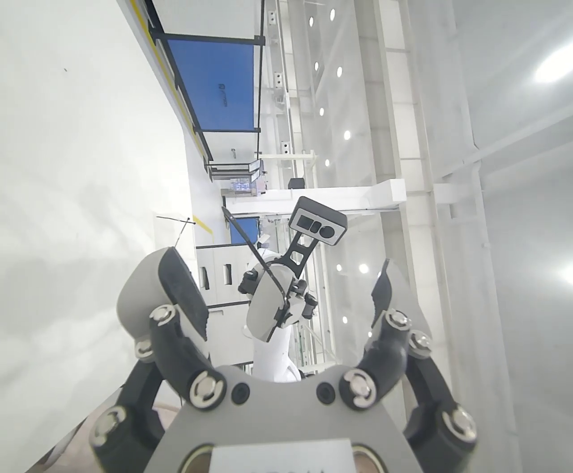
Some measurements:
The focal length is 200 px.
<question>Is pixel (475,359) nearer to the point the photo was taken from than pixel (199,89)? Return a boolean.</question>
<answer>False</answer>
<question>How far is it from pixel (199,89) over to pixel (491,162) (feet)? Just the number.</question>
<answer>10</answer>
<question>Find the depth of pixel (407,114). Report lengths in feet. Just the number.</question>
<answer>9</answer>
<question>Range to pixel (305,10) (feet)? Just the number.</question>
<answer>14</answer>
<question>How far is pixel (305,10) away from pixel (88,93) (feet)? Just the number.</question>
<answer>20</answer>
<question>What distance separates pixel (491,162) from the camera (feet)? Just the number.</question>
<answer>7</answer>
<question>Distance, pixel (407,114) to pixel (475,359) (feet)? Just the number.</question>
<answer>10</answer>
